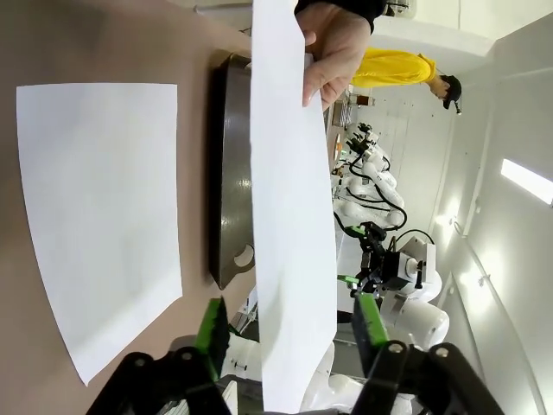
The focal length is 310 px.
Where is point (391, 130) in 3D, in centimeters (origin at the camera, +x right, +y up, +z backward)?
(170.3, 140.8, -444.0)

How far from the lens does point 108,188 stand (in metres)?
0.27

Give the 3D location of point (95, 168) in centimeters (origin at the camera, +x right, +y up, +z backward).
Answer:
(-16.9, 4.9, -24.6)

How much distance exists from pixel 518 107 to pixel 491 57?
0.97 m

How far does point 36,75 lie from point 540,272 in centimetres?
234.2

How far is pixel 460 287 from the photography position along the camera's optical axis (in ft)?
9.78

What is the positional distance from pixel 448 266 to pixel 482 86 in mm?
2219

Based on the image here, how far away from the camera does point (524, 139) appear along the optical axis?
185.7 centimetres

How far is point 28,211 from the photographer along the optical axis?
0.18 metres

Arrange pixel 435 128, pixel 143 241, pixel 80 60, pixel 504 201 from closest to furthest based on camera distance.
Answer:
pixel 80 60
pixel 143 241
pixel 504 201
pixel 435 128

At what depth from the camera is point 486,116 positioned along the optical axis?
267.6 cm

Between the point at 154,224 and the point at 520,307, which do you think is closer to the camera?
the point at 154,224

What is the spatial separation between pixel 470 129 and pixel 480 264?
1.73 m

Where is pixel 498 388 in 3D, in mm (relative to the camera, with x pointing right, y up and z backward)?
(1586, -1213, -1634)

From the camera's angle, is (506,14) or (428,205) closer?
(506,14)

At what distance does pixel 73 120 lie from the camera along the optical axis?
20.8cm

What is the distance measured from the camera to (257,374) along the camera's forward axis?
79.9 centimetres

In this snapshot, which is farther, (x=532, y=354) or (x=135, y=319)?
(x=532, y=354)

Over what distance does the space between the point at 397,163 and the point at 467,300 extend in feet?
8.18

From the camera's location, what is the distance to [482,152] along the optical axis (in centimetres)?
277.4

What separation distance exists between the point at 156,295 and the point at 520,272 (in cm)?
237.8

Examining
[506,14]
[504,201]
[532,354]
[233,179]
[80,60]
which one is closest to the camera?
[80,60]

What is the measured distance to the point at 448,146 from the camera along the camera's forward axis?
13.679 ft
